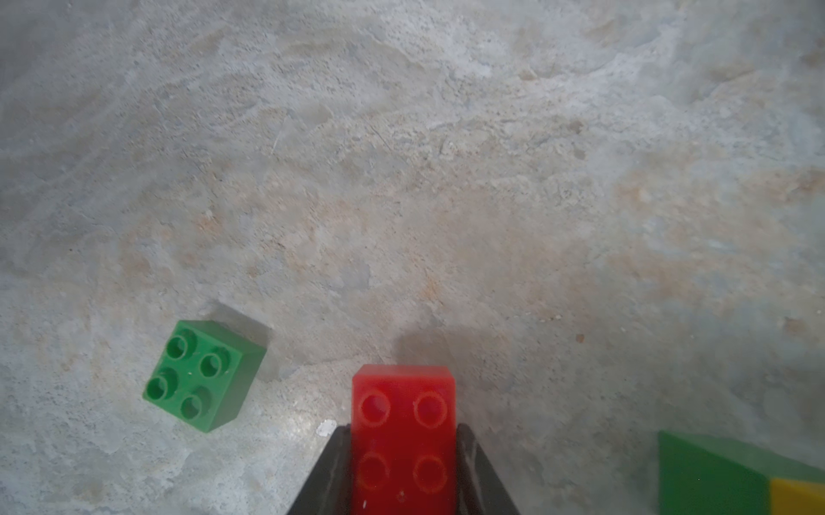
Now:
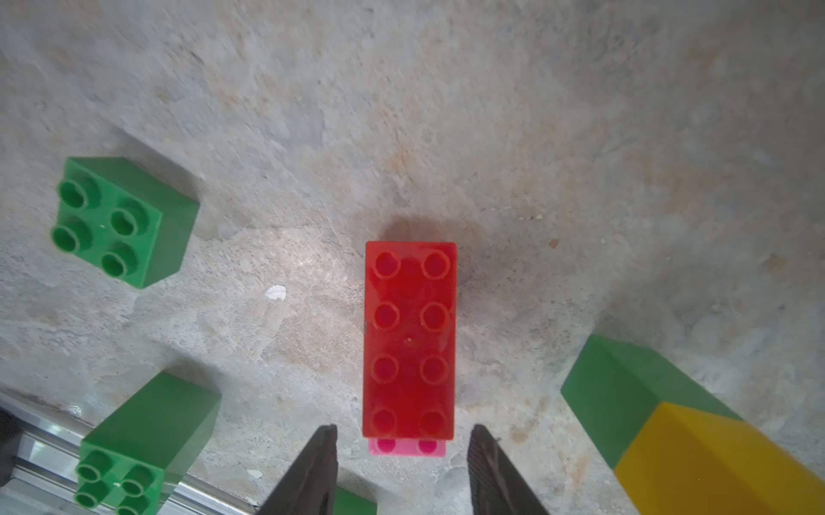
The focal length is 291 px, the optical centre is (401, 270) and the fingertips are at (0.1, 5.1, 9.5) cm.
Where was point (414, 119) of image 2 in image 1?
[437, 259]
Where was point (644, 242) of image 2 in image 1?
[661, 324]
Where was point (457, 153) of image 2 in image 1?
[475, 278]
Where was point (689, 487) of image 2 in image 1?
out of view
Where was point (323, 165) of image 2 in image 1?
[370, 303]
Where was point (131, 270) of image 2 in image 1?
[204, 411]
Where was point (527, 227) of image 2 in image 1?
[550, 327]
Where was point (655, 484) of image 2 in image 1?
out of view
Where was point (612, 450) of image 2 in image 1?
out of view
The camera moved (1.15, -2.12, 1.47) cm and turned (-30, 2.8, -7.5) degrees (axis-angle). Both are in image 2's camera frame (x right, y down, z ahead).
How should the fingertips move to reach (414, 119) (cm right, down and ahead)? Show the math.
Match in image 1: (437, 259)
Lens distortion: small
With the camera's turn undone = (437, 259) rotated by (30, -2.8, 7.5) degrees = (440, 93)
Shift in x = 440 - 414 = 26 px
Pixels from centre = 440 - 401 = 39 px
Depth = (focal length × move right - pixels from centre × move ahead) / shift = (291 × 1.15 - 39 × 1.47) / 26 = (334.65 - 57.33) / 26 = 277.32 / 26 = 10.7 cm
Right of the camera ≈ 0.5 cm
Down from the camera ≈ -5.2 cm
From the fingertips = (right, down, depth) - fingertips = (0.5, -5.2, 10.7) - (0.1, 5.1, 9.5) = (0.4, -10.3, 1.2) cm
Between the fingers? no
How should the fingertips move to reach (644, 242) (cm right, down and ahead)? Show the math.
Match in image 1: (661, 324)
Lens distortion: small, but non-square pixels can throw off triangulation
Depth ≈ 11.6 cm
Right of the camera = (x - centre x) × depth / focal length = (644 - 401) × 11.6 / 291 = 9.7 cm
Down from the camera = (y - centre y) × depth / focal length = (242 - 270) × 11.6 / 291 = -1.1 cm
From the fingertips = (right, down, depth) - fingertips = (9.7, -1.1, 11.6) - (0.1, 5.1, 9.5) = (9.6, -6.2, 2.1) cm
Between the fingers? no
